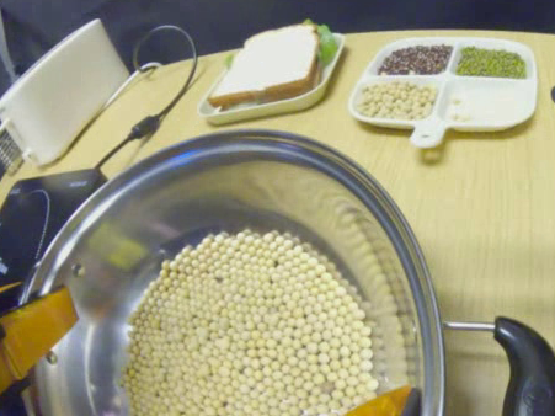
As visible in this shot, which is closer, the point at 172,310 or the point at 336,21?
the point at 172,310

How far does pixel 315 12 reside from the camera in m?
0.566

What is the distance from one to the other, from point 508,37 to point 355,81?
192 millimetres

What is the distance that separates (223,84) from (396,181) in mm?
233

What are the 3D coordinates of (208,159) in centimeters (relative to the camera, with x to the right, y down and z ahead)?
(-4.5, -3.3, 24.4)

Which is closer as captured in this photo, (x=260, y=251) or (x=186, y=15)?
(x=260, y=251)

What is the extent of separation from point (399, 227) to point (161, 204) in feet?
0.593

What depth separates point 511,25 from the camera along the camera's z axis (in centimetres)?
44.9

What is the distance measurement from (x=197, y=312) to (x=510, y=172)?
0.242 metres

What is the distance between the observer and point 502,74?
30.0 cm

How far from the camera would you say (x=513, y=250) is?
20.2 centimetres

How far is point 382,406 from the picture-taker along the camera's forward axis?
0.383 ft

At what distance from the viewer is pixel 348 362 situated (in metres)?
0.194

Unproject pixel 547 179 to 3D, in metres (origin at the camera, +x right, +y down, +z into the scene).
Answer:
(0.181, -0.026, 0.224)

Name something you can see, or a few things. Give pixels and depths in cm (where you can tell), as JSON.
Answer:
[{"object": "steel pot", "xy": [240, 181], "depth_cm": 24.4}, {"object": "black induction cooktop", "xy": [10, 236]}]

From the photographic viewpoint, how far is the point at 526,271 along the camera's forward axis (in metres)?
0.191

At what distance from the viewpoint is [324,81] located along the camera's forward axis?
369 millimetres

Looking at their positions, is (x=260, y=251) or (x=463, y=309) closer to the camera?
(x=463, y=309)
